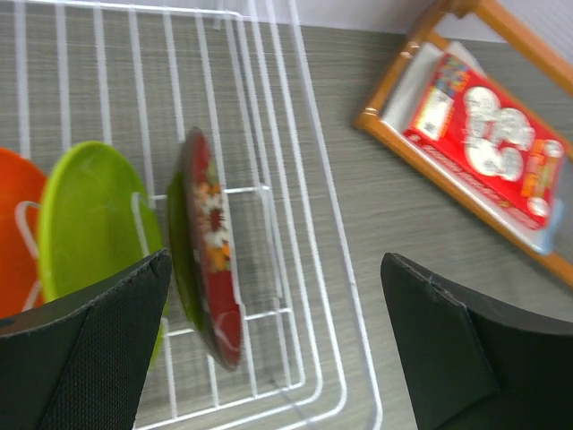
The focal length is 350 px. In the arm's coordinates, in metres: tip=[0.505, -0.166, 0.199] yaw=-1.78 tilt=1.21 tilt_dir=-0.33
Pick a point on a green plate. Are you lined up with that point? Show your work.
Green plate: at (88, 239)
Spot straight below the gripper: (220, 295)
Offset right in the picture ~ -0.087 m
Offset up in the picture ~ 0.017 m
Picture right, in the arm's axes = (cos(yaw), sin(yaw)) = (cos(-1.78), sin(-1.78)) = (-0.208, -0.978)
Picture up, in the arm's axes = (-sin(yaw), cos(yaw)) = (0.978, -0.208)
Move = offset right * picture right + offset up * picture up = -0.087 * (-0.208, -0.978) + 0.017 * (0.978, -0.208) = (0.035, 0.082) m
Target = tip + move = (0.505, -0.166) + (0.035, 0.082) = (0.540, -0.084) m
Distance to move = sqrt(0.035**2 + 0.082**2) = 0.089 m
Lined up (within 0.02 m)? 0.089 >= 0.02, so no
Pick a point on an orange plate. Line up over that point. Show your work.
Orange plate: at (22, 181)
Spot straight below the gripper: (220, 295)
Offset right in the picture ~ -0.137 m
Offset up in the picture ~ 0.060 m
Picture right, in the arm's axes = (cos(yaw), sin(yaw)) = (cos(-1.78), sin(-1.78)) = (-0.208, -0.978)
Picture up, in the arm's axes = (-sin(yaw), cos(yaw)) = (0.978, -0.208)
Move = offset right * picture right + offset up * picture up = -0.137 * (-0.208, -0.978) + 0.060 * (0.978, -0.208) = (0.087, 0.122) m
Target = tip + move = (0.505, -0.166) + (0.087, 0.122) = (0.592, -0.044) m
Distance to move = sqrt(0.087**2 + 0.122**2) = 0.150 m
Lined up already (within 0.02 m)? 0.150 >= 0.02, so no
